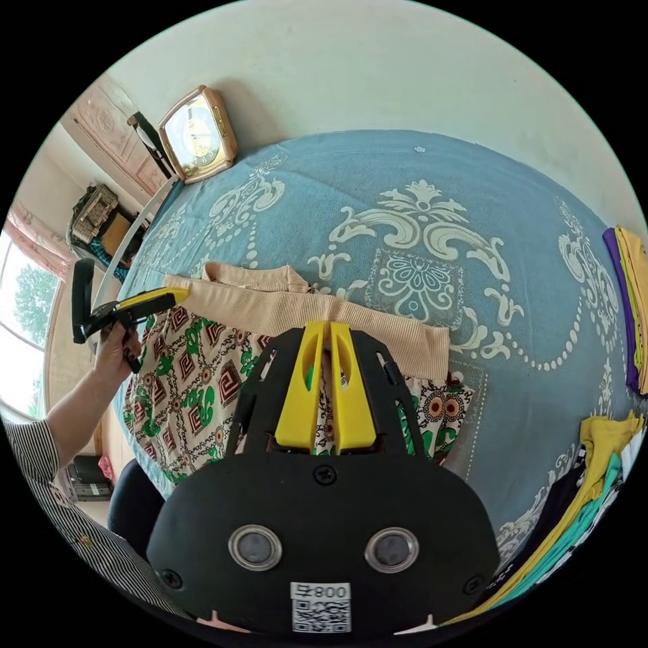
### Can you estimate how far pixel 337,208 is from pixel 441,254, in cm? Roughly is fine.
about 17 centimeters

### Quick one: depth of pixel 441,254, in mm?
about 200 millimeters

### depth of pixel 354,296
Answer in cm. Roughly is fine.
about 21 centimeters

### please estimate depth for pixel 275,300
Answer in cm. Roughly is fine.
about 23 centimeters

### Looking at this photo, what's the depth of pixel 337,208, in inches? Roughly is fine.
about 10 inches

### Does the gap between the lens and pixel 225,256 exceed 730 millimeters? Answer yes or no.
no

